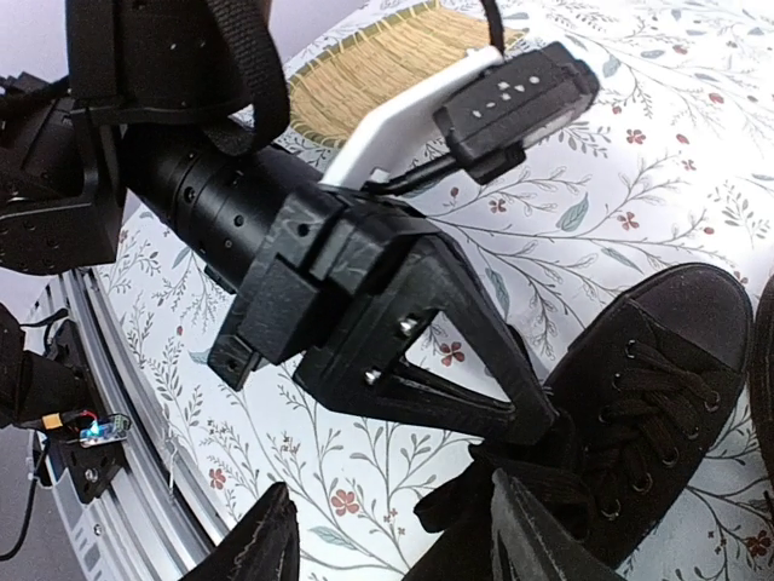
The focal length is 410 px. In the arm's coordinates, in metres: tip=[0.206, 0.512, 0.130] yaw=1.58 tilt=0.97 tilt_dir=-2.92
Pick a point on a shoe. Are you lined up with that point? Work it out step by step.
Shoe: at (648, 381)
Where the gripper would land if lowered straight down: (445, 495)
Gap right in the picture ~ 0.091 m
Gap up in the picture ~ 0.036 m
Picture right, in the arm's axes = (cos(yaw), sin(yaw)) = (cos(1.58), sin(1.58)) = (-0.009, 1.000)
Picture up, in the arm's axes = (-sin(yaw), cos(yaw)) = (-1.000, -0.009)
Move = gap right * picture right + gap up * picture up = 0.091 * (-0.009, 1.000) + 0.036 * (-1.000, -0.009) = (-0.037, 0.091) m
Goal = tip + move = (0.206, 0.512) + (-0.037, 0.091) = (0.169, 0.603) m
Distance to move = sqrt((-0.037)**2 + 0.091**2) = 0.098 m
Lined up (within 0.02 m)? 0.098 >= 0.02, so no
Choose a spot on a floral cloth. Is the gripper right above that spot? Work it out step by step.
Floral cloth: at (657, 182)
Where the gripper would land if lowered straight down: (445, 495)
Gap right in the picture ~ 0.154 m
Gap up in the picture ~ 0.174 m
Picture right, in the arm's axes = (cos(yaw), sin(yaw)) = (cos(1.58), sin(1.58)) = (-0.009, 1.000)
Picture up, in the arm's axes = (-sin(yaw), cos(yaw)) = (-1.000, -0.009)
Move = gap right * picture right + gap up * picture up = 0.154 * (-0.009, 1.000) + 0.174 * (-1.000, -0.009) = (-0.175, 0.152) m
Goal = tip + move = (0.206, 0.512) + (-0.175, 0.152) = (0.031, 0.664) m
Distance to move = sqrt((-0.175)**2 + 0.152**2) = 0.232 m
Lined up (within 0.02 m)? 0.232 >= 0.02, so no
